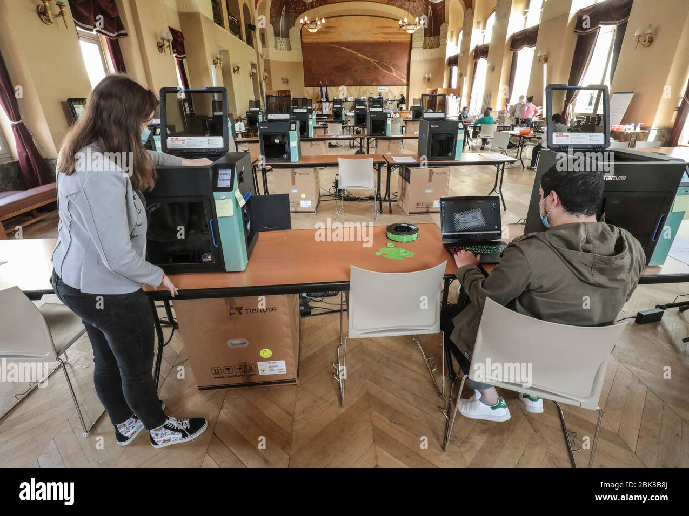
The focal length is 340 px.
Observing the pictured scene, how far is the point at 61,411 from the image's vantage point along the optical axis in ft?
5.84

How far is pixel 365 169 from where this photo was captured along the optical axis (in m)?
4.12

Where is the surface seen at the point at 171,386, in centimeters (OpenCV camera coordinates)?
(-97, 72, 192)

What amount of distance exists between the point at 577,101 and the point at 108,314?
1127 cm

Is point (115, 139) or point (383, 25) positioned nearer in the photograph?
point (115, 139)

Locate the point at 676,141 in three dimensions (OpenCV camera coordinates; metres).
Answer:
(6.31, -2.21, 6.54)

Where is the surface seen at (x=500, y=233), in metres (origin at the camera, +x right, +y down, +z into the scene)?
(0.83, -0.13, 1.83)

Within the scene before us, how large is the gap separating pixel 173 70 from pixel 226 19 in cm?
431

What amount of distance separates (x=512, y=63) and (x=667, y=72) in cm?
655

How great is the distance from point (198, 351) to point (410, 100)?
20364mm

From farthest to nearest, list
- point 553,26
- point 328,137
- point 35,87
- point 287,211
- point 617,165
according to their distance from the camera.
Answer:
point 553,26
point 328,137
point 35,87
point 287,211
point 617,165

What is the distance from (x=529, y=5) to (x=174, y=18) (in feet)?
34.5

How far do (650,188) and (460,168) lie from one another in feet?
20.3

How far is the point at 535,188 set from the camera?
1.72 m

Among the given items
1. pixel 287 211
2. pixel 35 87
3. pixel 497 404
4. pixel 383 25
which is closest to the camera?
pixel 497 404

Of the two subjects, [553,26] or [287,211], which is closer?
[287,211]

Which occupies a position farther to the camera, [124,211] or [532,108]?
[532,108]

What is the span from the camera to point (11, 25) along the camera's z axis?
4182 mm

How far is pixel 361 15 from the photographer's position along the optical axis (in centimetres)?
1747

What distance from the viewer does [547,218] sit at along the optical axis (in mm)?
1271

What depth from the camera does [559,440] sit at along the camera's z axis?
62.2 inches

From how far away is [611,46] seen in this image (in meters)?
7.94

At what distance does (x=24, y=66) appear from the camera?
4400mm
